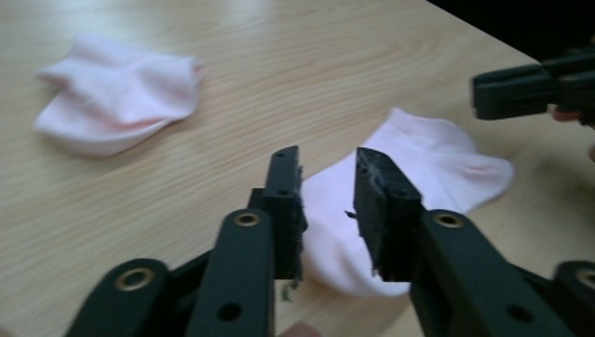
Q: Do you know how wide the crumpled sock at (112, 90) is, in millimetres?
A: 81
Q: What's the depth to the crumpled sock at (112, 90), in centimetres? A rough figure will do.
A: 18
